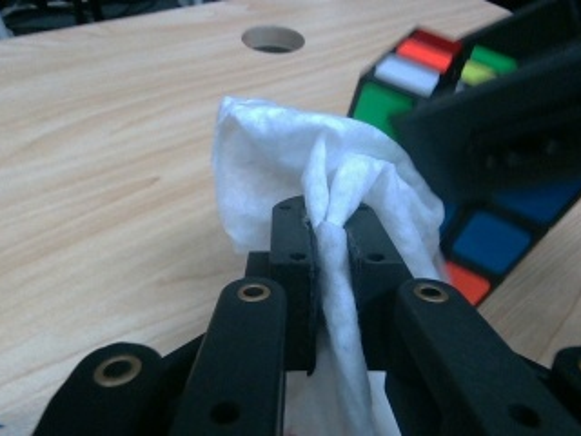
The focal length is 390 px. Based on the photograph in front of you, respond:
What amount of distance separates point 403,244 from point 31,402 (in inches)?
4.94

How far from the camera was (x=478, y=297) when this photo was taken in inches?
4.04

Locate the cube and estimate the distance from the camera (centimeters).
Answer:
[491,244], 9.9 centimeters

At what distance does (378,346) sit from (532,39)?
0.105m

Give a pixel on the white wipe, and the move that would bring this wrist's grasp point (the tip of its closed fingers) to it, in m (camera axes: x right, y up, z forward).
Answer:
[325, 195], offset (0.000, 0.012, -0.024)

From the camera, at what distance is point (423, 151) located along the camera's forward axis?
8.8 cm

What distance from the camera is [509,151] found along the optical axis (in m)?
0.071

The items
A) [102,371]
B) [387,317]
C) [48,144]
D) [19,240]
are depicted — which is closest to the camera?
[102,371]

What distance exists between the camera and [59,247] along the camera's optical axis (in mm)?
163

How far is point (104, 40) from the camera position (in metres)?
0.287

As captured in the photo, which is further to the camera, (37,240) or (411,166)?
(37,240)

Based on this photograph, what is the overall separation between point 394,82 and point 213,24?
27.4 cm

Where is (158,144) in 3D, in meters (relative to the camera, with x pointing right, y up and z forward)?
(-0.072, 0.040, 0.213)

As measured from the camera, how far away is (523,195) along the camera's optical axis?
88 millimetres

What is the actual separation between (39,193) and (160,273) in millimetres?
78

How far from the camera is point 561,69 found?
6.6cm

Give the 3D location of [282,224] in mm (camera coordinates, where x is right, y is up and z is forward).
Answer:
(-2, -1, 88)

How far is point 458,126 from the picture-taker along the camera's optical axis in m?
0.078

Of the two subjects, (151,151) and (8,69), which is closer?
(151,151)
